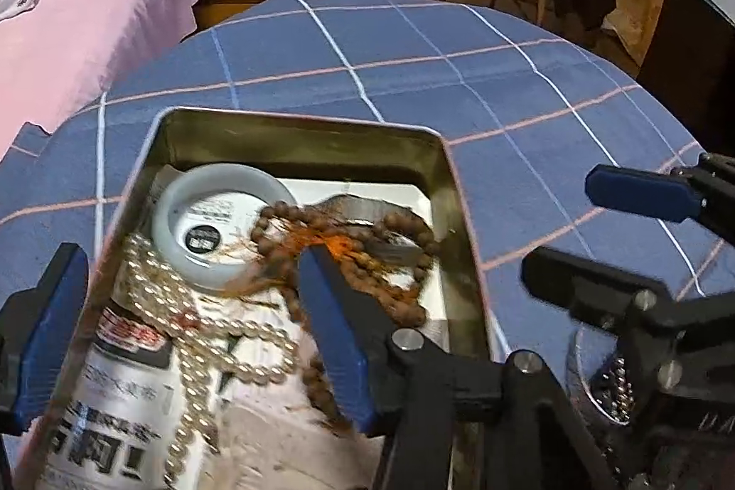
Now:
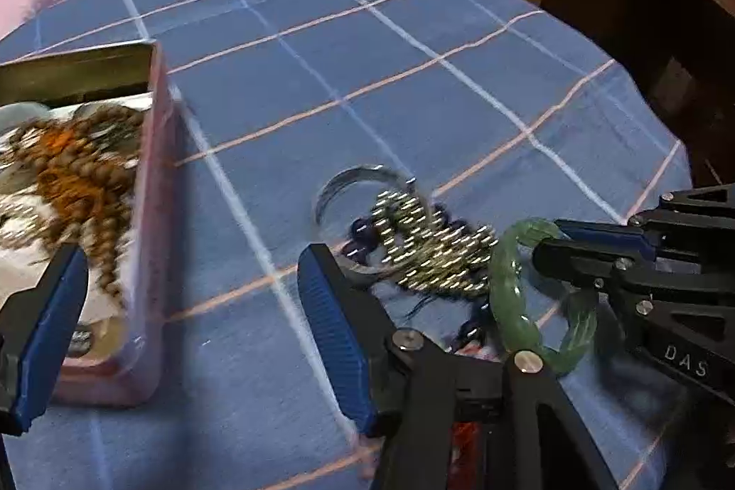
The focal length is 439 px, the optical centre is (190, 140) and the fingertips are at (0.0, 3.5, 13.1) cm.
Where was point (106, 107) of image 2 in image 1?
[394, 214]
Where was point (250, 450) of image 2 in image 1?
out of view
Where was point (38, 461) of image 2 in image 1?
out of view
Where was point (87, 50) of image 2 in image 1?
[356, 123]
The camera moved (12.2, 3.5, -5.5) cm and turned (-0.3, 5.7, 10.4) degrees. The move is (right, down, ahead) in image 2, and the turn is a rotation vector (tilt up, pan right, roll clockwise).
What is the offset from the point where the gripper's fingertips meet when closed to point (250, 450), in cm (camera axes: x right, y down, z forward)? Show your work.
Match in image 1: out of view, so can't triangulate
Depth ≈ 12.8 cm
Right of the camera ≈ 2.2 cm
Down from the camera ≈ 11.2 cm
Offset = (right, down, depth) − fingertips = (2.2, 11.2, 12.8) − (0.0, 3.5, 13.1) = (2.2, 7.7, -0.3) cm
Would the fingertips close on that exact spot? no
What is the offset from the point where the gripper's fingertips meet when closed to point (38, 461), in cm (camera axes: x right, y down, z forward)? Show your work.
Match in image 1: out of view, so can't triangulate
Depth ≈ 12.7 cm
Right of the camera ≈ -5.8 cm
Down from the camera ≈ 12.3 cm
Offset = (right, down, depth) − fingertips = (-5.8, 12.3, 12.7) − (0.0, 3.5, 13.1) = (-5.8, 8.8, -0.4) cm
Would the fingertips close on that exact spot? no
